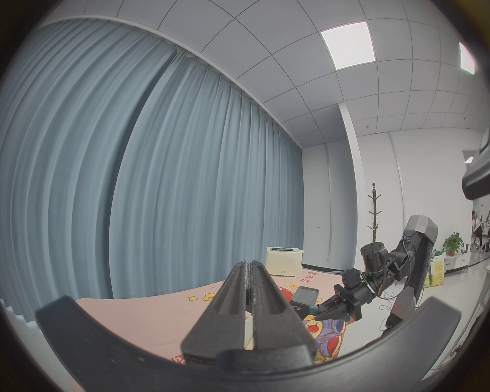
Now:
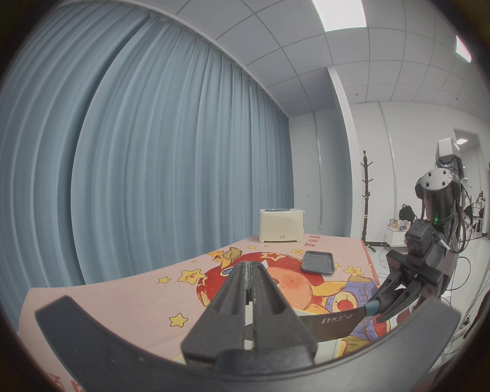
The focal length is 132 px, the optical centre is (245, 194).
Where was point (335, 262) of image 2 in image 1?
[319, 298]
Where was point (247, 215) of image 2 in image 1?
[257, 244]
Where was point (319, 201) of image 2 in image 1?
[328, 231]
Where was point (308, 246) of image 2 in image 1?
[303, 282]
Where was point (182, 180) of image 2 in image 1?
[203, 213]
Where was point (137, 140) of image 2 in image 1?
[168, 178]
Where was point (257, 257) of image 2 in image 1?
hidden
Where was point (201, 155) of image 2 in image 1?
[221, 191]
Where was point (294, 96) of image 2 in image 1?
[307, 129]
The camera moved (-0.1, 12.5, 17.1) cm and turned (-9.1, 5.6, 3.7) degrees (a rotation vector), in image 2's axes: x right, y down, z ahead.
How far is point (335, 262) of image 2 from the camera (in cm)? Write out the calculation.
Same point in image 1: (319, 298)
Lens distortion: too large to triangulate
Estimated depth ≈ 37.0 cm
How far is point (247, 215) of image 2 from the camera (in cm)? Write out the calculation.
Same point in image 1: (257, 244)
Lens distortion: small
With the camera's turn undone = (257, 244) rotated by (9.1, -5.6, -3.7) degrees = (246, 221)
Disparity in y = 221 - 215 = 6 px, too small to triangulate
Estimated depth ≈ 153.7 cm
